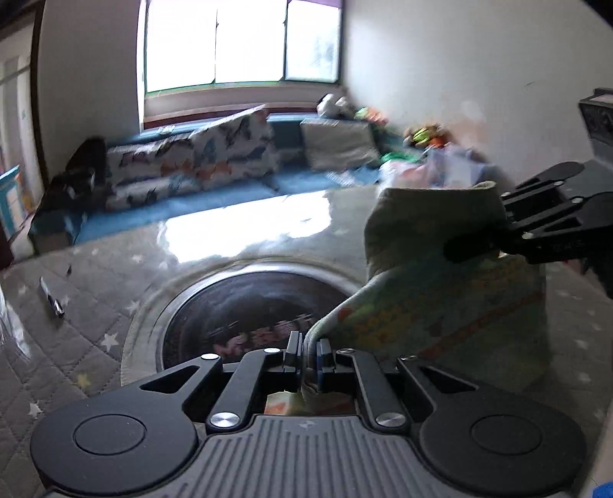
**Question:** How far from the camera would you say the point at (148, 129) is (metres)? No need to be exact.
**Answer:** 1.67 m

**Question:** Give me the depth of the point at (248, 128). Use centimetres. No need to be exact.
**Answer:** 172 cm

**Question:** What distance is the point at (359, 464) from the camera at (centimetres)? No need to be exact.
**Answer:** 5 cm

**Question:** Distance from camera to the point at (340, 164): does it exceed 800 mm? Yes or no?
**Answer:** Yes

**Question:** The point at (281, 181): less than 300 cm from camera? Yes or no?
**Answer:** Yes

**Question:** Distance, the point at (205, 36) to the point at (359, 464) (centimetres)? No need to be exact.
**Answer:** 302 cm

